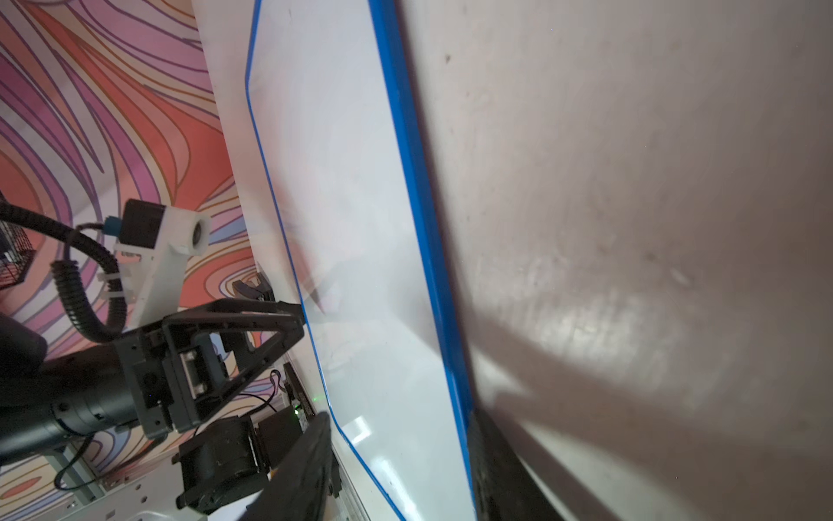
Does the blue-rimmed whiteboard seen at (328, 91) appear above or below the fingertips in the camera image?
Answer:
Above
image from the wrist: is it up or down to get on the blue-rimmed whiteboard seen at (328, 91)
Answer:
Up
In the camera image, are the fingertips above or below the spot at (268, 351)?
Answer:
Below
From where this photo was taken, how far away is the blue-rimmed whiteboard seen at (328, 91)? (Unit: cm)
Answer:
Approx. 12.0 cm
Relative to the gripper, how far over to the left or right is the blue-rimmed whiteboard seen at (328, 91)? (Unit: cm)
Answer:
Left by 3.2 cm
